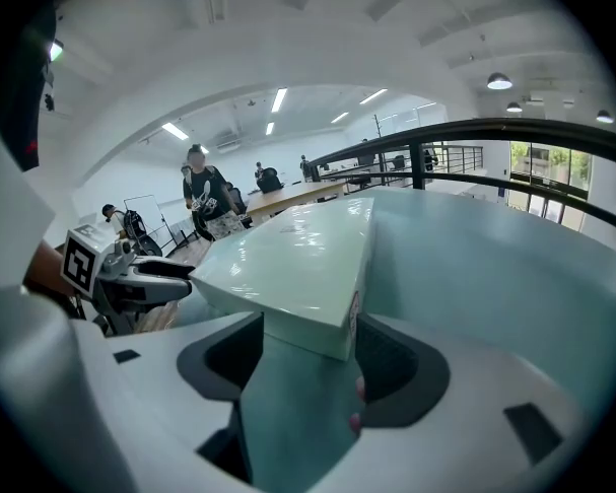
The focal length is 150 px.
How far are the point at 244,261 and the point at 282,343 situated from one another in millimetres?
112

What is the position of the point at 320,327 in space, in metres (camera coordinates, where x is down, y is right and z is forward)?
(0.055, 0.008, 0.097)

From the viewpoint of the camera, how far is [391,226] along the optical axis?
315 mm

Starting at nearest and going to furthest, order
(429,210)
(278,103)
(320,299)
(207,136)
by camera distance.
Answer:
(320,299) → (429,210) → (278,103) → (207,136)

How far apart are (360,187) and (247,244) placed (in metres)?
3.600

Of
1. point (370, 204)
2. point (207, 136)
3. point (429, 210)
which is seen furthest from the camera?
point (207, 136)

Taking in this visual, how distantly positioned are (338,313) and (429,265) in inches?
6.88

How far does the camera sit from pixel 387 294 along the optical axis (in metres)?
0.166

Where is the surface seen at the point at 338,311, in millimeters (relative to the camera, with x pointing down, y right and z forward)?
(44, 20, 97)

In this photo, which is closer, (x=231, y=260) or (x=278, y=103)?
(x=231, y=260)

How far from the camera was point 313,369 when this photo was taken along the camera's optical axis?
113mm

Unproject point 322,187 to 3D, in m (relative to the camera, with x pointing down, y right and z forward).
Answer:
(-0.484, 0.117, 1.190)

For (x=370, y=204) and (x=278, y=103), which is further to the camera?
(x=278, y=103)

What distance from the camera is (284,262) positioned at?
0.169m

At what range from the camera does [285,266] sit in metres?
0.163

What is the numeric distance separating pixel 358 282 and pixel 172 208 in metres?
6.219

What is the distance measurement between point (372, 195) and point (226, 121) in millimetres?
5932

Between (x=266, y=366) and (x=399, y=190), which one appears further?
(x=399, y=190)

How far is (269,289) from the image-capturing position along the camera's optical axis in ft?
0.450

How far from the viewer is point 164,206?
12.041ft

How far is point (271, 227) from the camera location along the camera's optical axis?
0.304 metres

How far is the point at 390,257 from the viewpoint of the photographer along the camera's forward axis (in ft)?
0.747

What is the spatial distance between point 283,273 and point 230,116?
599.7 centimetres
